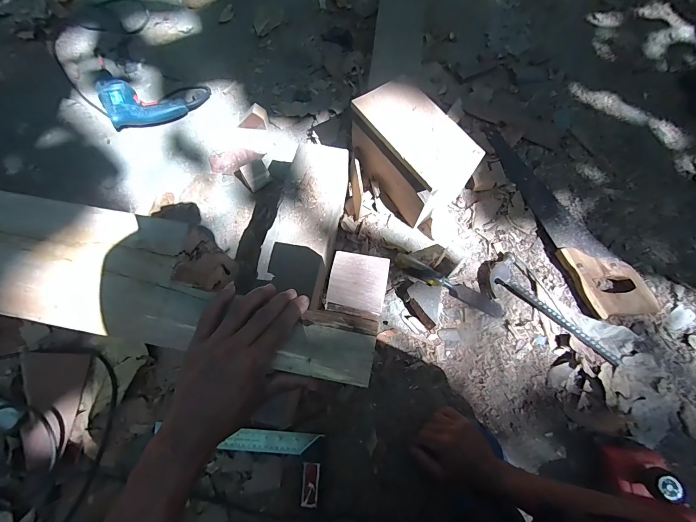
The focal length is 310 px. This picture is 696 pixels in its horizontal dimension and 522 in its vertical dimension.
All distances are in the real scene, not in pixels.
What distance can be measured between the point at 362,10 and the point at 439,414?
1072 mm

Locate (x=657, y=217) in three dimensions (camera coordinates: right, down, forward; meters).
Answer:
(0.693, -0.098, 0.704)

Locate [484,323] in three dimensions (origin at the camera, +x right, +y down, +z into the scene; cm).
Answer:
(27.7, 12.6, 63.5)

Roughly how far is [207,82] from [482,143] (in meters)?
0.736

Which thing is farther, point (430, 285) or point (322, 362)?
point (430, 285)

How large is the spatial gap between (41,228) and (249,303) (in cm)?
27.3

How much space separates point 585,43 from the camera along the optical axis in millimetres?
897

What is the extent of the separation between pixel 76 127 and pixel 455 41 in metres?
1.041

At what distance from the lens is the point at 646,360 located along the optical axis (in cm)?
58.8

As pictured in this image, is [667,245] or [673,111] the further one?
[673,111]

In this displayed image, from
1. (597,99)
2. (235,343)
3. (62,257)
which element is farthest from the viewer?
(597,99)

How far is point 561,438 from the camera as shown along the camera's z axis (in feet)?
1.821

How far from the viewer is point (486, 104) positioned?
82.0 centimetres

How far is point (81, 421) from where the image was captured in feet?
1.881

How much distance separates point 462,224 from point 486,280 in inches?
5.50

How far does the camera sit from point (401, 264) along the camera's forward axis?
25.91 inches

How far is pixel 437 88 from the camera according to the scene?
2.707 feet

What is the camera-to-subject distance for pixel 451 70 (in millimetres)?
847

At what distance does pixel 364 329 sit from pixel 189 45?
0.995 metres

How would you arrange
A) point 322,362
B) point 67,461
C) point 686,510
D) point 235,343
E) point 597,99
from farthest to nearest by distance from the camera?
point 597,99, point 67,461, point 686,510, point 322,362, point 235,343

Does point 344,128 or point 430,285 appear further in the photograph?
point 344,128

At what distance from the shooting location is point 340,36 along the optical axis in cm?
88.8

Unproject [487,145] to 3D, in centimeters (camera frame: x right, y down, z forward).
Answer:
(34.4, -28.3, 77.1)
